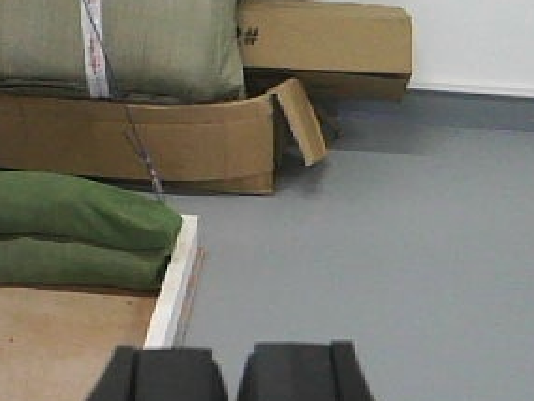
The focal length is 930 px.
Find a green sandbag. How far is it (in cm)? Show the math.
Location: (10, 204)
Opposite edges: (55, 236), (61, 176)
Apparent size = sqrt((61 - 55)^2 + (236 - 176)^2) = 60 px
Actual size ≈ 11.7 cm
Depth = focal length * actual size / apparent size = 930 * 11.7 / 60 = 181.3 cm
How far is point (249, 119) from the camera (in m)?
2.163
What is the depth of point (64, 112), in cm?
217.2
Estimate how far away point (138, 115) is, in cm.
214.8
